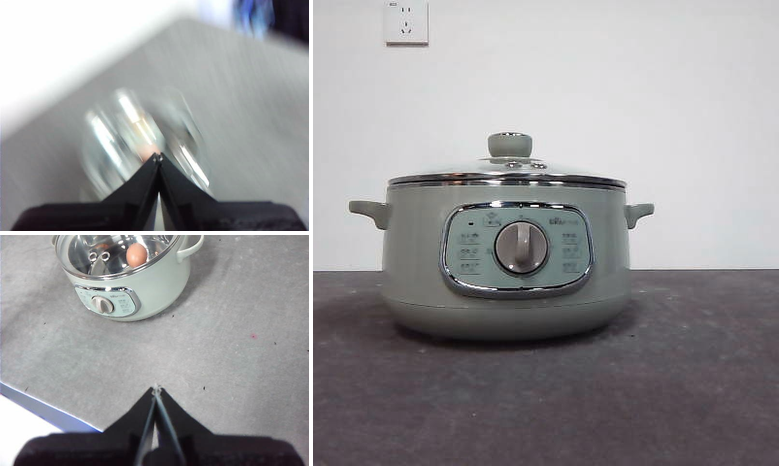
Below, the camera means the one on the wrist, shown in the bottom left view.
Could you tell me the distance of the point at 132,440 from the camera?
6.2cm

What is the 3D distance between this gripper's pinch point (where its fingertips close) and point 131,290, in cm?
26.1

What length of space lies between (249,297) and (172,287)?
0.158 metres

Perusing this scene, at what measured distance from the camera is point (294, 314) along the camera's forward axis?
0.399 metres

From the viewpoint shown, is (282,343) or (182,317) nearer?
(282,343)

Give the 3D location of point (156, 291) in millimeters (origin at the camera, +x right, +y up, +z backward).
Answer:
(-3, 103, -383)

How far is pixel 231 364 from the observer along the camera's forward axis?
379 mm

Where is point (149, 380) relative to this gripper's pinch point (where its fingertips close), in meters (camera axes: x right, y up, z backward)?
(-0.016, -0.030, -0.260)

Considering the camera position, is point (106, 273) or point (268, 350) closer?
point (268, 350)

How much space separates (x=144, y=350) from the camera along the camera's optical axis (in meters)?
0.423

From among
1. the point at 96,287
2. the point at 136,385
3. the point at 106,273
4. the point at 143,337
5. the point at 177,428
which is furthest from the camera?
the point at 106,273

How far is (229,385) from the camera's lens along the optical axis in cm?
36.3

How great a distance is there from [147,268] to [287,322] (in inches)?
10.50

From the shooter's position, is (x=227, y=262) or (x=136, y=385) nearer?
(x=136, y=385)

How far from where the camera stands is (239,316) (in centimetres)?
41.8

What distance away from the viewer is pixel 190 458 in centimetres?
6.2

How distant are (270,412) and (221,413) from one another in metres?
0.072

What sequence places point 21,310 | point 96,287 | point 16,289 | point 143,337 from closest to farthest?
point 96,287
point 143,337
point 21,310
point 16,289

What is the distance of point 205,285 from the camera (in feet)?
1.532

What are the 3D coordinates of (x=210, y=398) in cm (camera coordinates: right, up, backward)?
(8.6, -8.1, -35.9)

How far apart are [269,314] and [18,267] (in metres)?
0.658

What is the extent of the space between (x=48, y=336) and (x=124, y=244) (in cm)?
26.1

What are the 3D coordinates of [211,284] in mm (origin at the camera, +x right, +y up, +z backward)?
(114, 139, -465)

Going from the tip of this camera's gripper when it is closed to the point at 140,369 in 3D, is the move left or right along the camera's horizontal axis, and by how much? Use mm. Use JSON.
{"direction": "left", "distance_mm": 34}

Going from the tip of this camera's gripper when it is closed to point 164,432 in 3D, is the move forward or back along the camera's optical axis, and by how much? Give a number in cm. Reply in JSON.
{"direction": "back", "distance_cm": 3.7}

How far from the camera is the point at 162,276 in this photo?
1.200ft

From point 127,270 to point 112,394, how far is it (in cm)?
28.6
